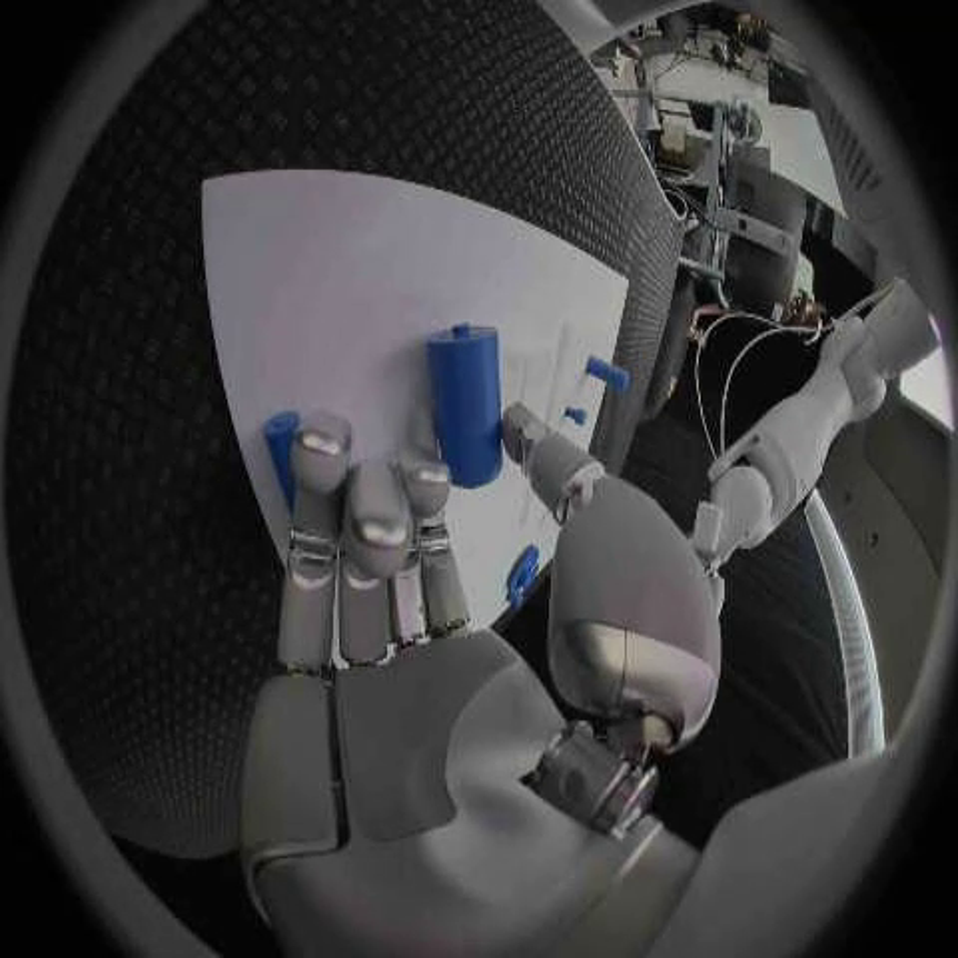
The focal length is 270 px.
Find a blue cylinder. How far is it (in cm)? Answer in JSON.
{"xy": [464, 360], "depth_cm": 10.7}
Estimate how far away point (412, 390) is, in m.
0.128
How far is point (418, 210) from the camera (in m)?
0.090
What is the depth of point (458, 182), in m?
0.097
